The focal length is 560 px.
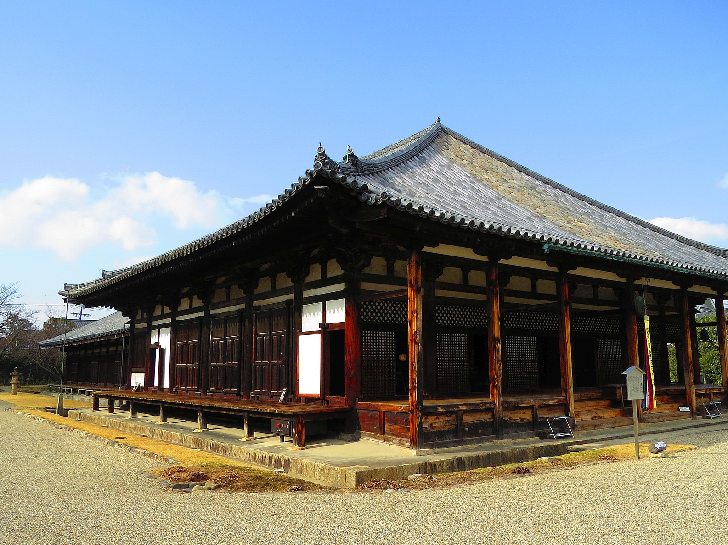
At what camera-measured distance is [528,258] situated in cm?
1078

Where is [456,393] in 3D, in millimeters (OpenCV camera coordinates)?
(1848, 2411, 11170)

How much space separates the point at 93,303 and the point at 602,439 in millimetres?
18649

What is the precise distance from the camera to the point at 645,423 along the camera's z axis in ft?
39.3

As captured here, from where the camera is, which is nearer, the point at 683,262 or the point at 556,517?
the point at 556,517

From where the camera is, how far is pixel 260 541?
15.1ft

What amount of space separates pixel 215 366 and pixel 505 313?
7.37m

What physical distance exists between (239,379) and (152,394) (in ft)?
12.1

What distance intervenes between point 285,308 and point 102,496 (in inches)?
217

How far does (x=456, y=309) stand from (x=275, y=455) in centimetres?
474

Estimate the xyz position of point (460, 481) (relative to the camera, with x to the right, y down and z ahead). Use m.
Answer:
(1.24, 2.67, 7.16)

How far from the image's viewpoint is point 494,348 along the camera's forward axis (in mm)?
9371

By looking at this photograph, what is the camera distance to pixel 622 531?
4600mm

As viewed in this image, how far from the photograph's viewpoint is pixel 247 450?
9.25 metres

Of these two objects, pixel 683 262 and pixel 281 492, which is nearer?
pixel 281 492

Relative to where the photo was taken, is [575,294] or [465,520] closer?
[465,520]

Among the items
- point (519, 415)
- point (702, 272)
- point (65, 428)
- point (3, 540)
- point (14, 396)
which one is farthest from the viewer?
point (14, 396)

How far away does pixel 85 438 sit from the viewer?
12.9 meters

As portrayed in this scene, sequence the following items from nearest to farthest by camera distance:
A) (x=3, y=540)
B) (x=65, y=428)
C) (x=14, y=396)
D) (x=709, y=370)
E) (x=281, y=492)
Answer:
(x=3, y=540)
(x=281, y=492)
(x=65, y=428)
(x=709, y=370)
(x=14, y=396)

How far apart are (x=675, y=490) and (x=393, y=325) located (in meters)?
5.44

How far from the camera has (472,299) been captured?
11.6 m

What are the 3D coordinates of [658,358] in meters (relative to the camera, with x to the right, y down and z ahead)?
(8.85, 2.60, 16.54)

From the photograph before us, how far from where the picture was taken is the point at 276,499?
6390 mm
